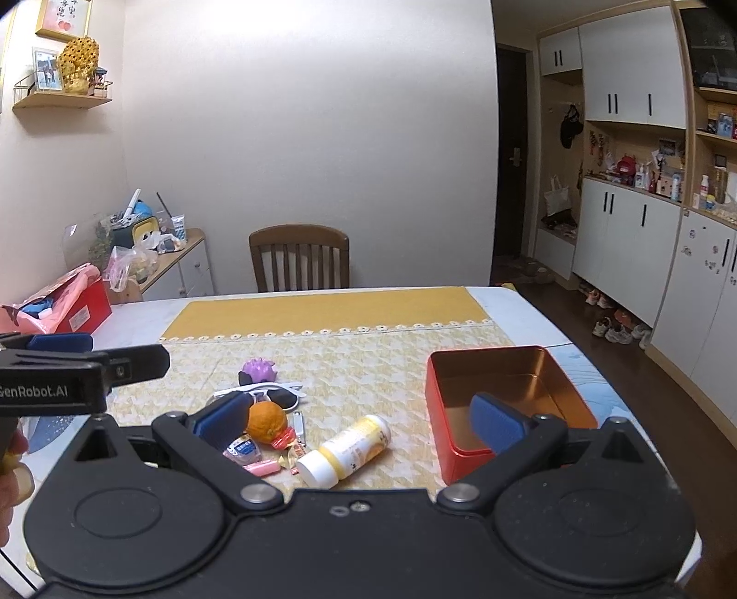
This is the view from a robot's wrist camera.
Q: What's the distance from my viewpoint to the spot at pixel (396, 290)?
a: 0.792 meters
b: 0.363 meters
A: a: 0.792 meters
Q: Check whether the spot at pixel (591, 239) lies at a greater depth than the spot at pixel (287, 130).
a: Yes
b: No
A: a: Yes
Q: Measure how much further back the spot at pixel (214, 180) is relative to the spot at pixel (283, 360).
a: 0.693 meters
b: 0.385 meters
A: a: 0.693 meters
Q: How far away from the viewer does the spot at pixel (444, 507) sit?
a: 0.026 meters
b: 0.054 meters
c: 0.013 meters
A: b: 0.054 meters
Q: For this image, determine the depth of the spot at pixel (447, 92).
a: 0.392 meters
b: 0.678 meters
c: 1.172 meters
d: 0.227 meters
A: c: 1.172 meters
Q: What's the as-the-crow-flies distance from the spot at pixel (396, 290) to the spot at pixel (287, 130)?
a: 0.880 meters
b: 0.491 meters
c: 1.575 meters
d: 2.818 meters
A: a: 0.880 meters
